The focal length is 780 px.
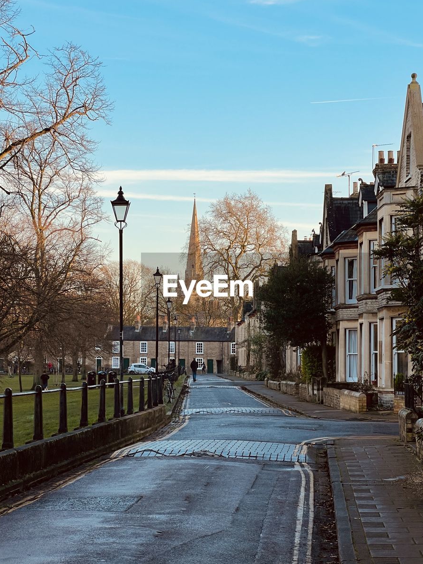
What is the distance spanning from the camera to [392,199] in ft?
94.4

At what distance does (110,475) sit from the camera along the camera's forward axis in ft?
37.3

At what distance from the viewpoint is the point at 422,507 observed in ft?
28.9

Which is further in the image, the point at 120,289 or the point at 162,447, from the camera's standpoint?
the point at 120,289

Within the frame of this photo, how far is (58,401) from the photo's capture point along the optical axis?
1247 cm

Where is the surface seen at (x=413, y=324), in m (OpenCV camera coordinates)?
(2.53, 0.53, 9.73)

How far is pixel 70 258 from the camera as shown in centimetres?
4098

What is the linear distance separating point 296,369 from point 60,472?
39.6 meters

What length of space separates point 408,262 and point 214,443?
286 inches

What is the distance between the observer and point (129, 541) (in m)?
7.03

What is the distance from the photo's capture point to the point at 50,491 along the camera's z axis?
394 inches

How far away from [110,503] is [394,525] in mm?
3235

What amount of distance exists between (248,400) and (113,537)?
2803cm

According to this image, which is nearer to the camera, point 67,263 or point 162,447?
point 162,447

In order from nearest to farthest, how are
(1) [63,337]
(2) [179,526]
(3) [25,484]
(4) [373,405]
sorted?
(2) [179,526]
(3) [25,484]
(4) [373,405]
(1) [63,337]

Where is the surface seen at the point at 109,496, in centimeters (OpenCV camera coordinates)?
(-125, 262, 948)

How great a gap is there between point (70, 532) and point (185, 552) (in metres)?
1.29

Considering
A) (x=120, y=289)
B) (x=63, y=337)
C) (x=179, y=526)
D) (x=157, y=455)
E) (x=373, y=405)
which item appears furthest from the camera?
(x=63, y=337)

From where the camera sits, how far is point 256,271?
240ft

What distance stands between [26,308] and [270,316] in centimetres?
1481

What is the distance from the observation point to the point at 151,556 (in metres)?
6.56

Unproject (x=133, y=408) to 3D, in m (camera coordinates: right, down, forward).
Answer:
(-1.94, 3.13, 19.17)
